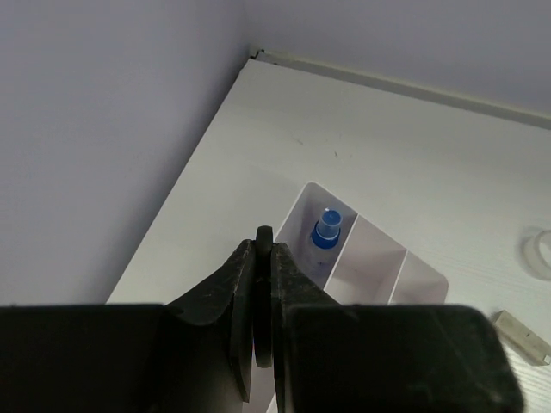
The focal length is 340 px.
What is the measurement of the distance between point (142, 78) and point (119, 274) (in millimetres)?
229

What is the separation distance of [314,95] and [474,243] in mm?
291

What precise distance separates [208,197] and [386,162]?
0.761ft

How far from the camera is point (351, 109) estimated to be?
0.480m

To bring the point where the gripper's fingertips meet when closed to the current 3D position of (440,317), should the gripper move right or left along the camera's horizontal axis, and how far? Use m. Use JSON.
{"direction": "right", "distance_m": 0.022}

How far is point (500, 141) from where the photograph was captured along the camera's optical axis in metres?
0.446

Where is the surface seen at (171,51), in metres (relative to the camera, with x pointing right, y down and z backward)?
(-0.120, -0.181, -0.377)

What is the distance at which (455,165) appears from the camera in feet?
1.414

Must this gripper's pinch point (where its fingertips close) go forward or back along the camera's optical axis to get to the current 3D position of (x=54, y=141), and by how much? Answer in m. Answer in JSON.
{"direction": "forward", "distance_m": 0.123}

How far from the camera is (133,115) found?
0.350 meters

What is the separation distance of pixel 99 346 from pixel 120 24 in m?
0.344

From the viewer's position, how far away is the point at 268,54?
22.02 inches

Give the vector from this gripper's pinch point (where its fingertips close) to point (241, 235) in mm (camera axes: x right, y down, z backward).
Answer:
(-37, 12, -246)

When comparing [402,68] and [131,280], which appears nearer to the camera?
[131,280]

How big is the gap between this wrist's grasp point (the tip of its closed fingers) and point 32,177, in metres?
0.224

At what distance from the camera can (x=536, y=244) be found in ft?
1.207

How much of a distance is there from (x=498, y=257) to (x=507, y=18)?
0.931 ft

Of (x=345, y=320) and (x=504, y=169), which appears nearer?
(x=345, y=320)

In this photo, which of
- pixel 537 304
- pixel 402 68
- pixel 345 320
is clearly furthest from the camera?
pixel 402 68

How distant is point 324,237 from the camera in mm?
272

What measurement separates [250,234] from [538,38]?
0.420m

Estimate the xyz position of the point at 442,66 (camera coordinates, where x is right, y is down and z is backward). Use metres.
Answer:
(0.236, -0.207, -0.477)

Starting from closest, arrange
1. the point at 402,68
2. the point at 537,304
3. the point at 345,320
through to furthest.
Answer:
the point at 345,320 < the point at 537,304 < the point at 402,68

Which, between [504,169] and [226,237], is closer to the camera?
[226,237]

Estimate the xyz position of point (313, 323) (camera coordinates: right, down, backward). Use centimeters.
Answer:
(0.4, 1.1, -3.3)

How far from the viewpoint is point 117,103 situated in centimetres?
32.4

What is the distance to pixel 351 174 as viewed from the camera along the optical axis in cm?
43.0
